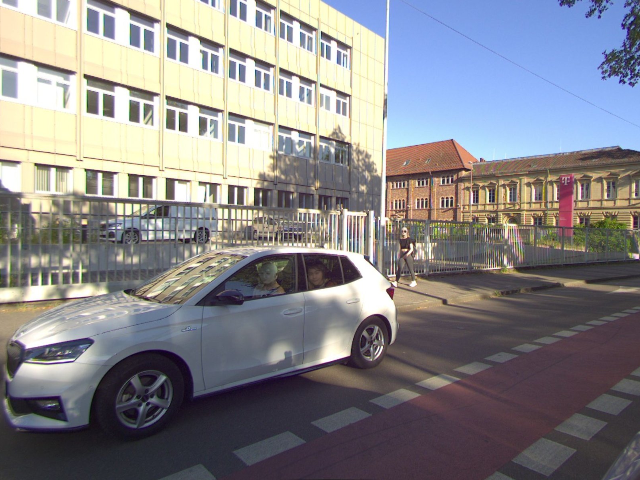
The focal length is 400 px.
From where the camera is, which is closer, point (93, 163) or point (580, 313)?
point (580, 313)

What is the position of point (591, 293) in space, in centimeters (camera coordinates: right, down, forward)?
(763, 144, 1094)

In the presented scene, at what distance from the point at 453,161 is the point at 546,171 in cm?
1420

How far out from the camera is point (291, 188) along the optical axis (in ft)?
112

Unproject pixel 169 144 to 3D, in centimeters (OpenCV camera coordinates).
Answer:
(-1012, -614, 2687)

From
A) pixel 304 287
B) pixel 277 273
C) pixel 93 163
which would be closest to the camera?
pixel 277 273

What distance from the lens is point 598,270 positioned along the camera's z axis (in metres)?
17.3

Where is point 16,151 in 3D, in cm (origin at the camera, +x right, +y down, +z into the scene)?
(-1593, -449, 2128)

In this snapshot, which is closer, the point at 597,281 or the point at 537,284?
the point at 537,284

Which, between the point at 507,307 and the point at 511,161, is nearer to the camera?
the point at 507,307

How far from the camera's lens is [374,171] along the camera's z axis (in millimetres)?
41979

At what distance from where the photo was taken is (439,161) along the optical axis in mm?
64420

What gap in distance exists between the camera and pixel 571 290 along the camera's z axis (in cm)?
1166

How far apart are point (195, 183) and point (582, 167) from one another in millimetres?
46800

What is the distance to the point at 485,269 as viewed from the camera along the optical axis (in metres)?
15.2

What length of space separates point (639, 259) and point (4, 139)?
120 feet

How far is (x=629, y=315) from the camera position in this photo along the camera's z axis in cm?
758

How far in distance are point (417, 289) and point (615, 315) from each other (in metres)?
4.35

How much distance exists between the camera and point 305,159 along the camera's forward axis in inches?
1392

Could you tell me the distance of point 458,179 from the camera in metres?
61.1

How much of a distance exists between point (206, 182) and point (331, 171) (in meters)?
12.9

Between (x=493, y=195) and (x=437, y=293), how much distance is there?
173ft

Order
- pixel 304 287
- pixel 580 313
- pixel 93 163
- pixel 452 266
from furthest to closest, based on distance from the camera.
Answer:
pixel 93 163 → pixel 452 266 → pixel 580 313 → pixel 304 287
